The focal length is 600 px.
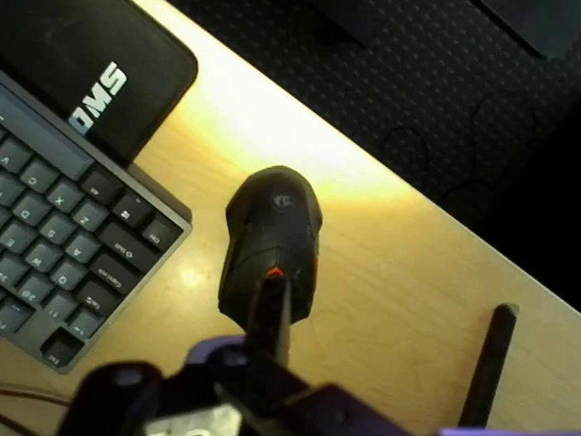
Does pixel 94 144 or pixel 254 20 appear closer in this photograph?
pixel 94 144

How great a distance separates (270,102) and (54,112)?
14.0 cm

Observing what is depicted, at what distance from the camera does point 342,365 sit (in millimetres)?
477

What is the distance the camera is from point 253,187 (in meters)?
0.425

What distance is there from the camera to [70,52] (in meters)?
0.404

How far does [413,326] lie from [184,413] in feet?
1.290

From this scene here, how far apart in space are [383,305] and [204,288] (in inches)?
5.52

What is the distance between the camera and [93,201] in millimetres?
396

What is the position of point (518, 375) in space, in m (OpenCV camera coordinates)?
(0.199, 0.138, 0.507)

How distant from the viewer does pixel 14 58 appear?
398mm

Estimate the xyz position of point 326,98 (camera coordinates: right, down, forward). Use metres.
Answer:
(0.073, -0.238, 1.204)

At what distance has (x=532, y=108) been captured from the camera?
1.266 metres

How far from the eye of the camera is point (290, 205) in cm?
41.3

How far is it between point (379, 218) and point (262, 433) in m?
0.371

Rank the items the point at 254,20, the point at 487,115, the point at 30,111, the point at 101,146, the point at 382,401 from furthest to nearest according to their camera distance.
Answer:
the point at 487,115, the point at 254,20, the point at 382,401, the point at 101,146, the point at 30,111

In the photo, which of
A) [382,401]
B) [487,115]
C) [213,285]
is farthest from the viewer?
[487,115]

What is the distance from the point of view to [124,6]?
40.2 cm

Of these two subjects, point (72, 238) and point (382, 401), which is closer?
point (72, 238)

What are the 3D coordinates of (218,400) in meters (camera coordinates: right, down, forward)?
(-0.013, 0.033, 0.111)

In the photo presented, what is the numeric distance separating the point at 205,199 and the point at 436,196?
35.76 inches

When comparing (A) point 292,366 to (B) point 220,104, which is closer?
(B) point 220,104

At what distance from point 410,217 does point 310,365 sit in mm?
140

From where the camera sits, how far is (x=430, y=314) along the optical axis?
482 millimetres
